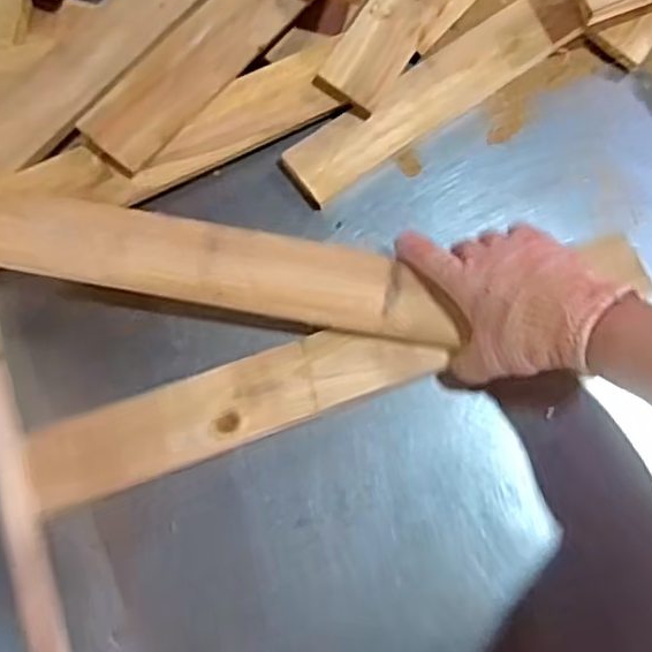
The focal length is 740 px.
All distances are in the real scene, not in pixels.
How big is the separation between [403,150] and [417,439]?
0.25 metres

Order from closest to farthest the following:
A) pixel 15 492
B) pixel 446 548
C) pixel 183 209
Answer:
pixel 15 492 → pixel 446 548 → pixel 183 209

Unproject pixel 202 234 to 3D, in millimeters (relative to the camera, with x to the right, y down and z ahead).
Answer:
(-96, -74, 587)

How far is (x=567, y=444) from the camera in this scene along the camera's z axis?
58.6 centimetres

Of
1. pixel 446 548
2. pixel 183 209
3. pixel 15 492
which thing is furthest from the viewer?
pixel 183 209

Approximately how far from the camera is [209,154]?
64.0 centimetres

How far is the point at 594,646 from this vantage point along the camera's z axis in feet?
1.85

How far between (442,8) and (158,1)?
0.26 meters

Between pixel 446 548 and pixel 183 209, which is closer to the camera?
pixel 446 548

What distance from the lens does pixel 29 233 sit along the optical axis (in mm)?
592

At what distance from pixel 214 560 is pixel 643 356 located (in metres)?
0.35

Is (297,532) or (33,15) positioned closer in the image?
(297,532)

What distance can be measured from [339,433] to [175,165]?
10.29 inches

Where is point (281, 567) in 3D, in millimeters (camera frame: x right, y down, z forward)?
(-30, 171, 584)

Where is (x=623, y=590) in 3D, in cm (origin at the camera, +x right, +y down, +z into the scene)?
(22.2, 19.2, 56.9)

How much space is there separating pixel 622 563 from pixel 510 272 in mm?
240

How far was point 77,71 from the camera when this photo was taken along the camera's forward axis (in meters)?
0.64

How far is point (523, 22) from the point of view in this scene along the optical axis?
0.66m

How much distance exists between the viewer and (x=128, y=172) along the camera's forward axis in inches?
24.48

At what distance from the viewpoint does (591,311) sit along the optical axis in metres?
0.47

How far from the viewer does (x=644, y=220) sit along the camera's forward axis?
2.086 feet

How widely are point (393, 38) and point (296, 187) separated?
15.7cm
